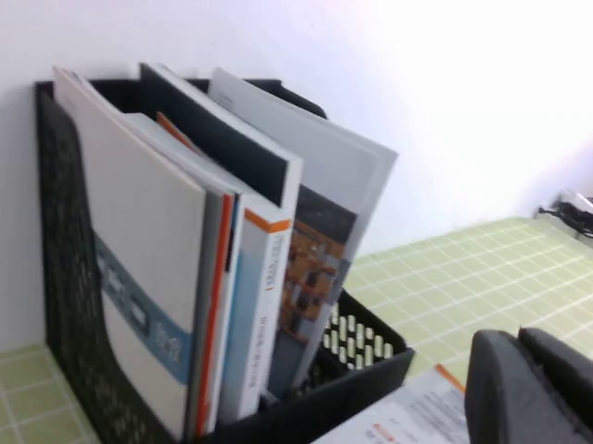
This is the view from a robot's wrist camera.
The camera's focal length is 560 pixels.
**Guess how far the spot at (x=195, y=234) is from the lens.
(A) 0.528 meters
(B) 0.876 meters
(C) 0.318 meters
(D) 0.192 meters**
(C) 0.318 meters

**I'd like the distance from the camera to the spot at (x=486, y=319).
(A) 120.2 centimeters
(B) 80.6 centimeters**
(B) 80.6 centimeters

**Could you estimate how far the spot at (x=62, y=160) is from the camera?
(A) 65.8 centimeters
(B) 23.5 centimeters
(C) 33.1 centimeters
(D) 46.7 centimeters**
(D) 46.7 centimeters

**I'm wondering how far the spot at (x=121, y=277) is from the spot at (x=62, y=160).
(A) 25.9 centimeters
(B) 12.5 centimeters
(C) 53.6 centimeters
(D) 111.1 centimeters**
(B) 12.5 centimeters

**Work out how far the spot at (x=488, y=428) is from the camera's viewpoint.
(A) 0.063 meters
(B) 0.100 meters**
(B) 0.100 meters

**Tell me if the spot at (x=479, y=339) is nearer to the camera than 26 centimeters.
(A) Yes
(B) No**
(A) Yes

